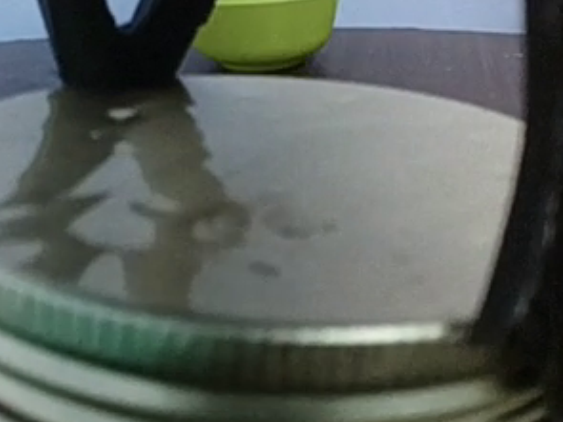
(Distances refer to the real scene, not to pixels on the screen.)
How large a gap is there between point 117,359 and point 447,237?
2.5 centimetres

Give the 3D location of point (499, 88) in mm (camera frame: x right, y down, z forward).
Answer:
(132, -73, 370)

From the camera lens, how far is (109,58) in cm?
9.9

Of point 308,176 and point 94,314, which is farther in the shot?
point 308,176

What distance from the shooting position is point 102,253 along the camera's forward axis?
0.043 meters

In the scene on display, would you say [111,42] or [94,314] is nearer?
[94,314]

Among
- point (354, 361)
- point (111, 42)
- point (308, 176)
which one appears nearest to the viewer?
point (354, 361)

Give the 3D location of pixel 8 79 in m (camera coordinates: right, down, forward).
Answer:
(-0.202, -0.100, 0.444)

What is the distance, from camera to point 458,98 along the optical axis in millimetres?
355

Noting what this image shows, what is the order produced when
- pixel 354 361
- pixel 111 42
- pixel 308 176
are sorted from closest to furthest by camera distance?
pixel 354 361, pixel 308 176, pixel 111 42

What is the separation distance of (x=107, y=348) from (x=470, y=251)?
2.6cm

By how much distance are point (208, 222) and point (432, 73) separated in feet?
1.232

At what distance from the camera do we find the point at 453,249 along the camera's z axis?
4.5cm

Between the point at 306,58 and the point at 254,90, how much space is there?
12.92 inches

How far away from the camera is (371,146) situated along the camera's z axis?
0.227 ft

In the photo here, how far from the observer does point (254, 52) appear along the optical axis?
388 mm

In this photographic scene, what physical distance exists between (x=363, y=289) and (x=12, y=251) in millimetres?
24

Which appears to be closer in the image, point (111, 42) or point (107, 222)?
point (107, 222)

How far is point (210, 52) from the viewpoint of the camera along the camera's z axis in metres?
0.397

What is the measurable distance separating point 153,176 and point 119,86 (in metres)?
0.048

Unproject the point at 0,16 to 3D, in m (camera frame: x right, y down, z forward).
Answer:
(-0.298, -0.212, 0.624)

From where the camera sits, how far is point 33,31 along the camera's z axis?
62.6 cm

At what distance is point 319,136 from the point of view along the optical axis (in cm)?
7.2
